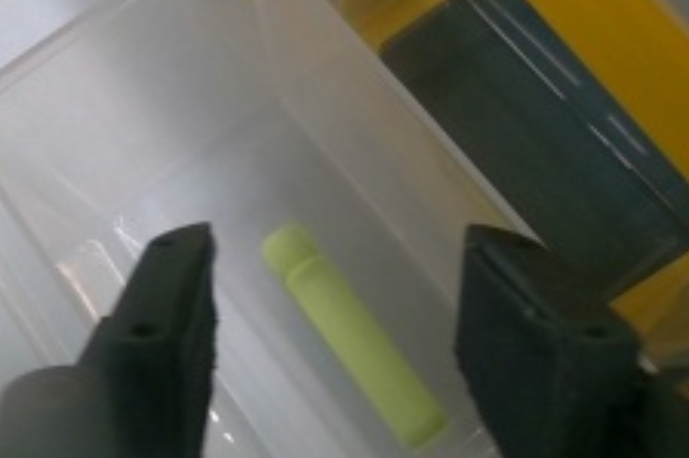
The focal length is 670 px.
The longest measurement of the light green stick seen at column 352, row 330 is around 2.6 in.
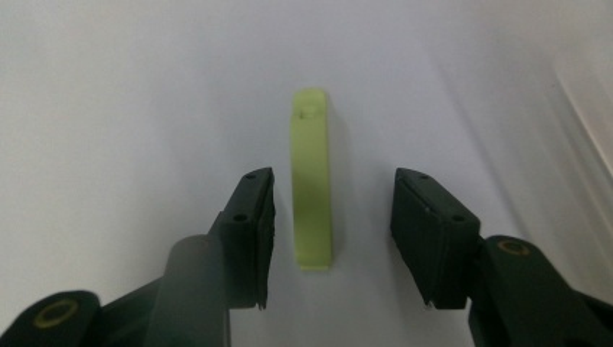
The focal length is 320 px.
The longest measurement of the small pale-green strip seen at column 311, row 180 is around 2.7 in.
